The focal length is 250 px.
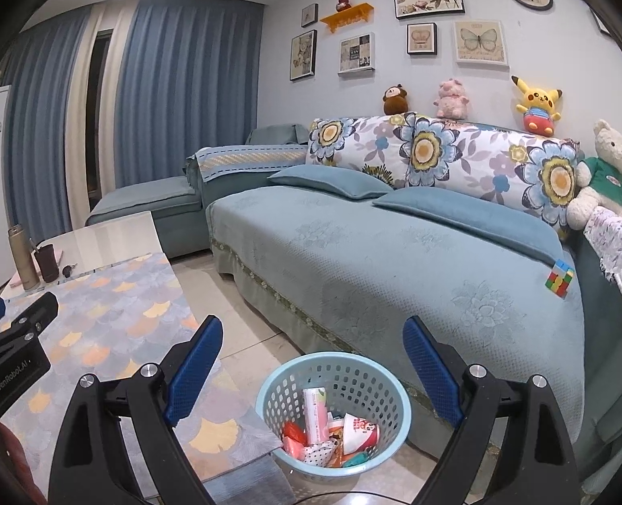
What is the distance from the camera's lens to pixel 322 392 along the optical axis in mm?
458

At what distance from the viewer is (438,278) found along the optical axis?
44.1 cm

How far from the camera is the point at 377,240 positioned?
605 mm

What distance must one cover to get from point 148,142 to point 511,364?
8.684 ft

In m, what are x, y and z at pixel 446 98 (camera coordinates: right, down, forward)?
(0.637, -0.731, 0.878)

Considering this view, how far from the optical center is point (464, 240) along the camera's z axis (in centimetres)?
56.5

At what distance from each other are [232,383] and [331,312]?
1.158ft

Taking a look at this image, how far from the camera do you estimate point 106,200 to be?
119.7cm

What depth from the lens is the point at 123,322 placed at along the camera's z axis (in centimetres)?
32.4

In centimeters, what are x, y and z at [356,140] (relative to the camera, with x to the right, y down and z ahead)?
(21.6, -54.3, 109.9)

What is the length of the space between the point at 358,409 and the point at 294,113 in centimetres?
210.2

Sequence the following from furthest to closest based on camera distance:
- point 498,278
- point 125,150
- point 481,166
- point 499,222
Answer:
point 125,150
point 481,166
point 499,222
point 498,278

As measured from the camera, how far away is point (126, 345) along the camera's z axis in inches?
10.98

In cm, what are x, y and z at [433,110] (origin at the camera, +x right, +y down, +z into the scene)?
(63.6, -74.4, 102.9)

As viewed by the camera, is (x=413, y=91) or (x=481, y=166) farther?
(x=413, y=91)

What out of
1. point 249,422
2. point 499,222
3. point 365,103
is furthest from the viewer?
point 365,103

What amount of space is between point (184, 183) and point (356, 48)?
4.875ft

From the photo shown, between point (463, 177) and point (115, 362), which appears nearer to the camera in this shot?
point (115, 362)

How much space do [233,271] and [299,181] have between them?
0.52 metres

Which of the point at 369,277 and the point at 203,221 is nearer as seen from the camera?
the point at 369,277

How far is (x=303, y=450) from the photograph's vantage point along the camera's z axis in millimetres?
376

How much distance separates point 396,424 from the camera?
1.151 ft

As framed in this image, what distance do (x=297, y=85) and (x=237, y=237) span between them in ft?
5.22
